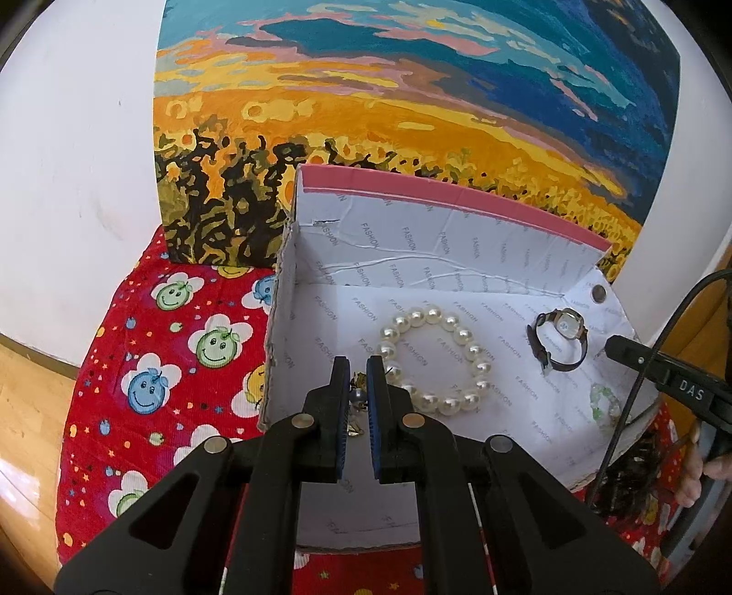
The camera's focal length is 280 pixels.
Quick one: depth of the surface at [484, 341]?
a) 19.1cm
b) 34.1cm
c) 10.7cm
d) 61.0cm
a
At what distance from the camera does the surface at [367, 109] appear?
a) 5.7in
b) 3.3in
a
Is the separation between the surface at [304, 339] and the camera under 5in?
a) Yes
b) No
b
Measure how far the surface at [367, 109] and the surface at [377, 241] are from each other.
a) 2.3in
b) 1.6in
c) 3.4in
c
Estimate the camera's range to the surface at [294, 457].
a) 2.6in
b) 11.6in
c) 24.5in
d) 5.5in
a
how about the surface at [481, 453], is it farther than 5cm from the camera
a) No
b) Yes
b
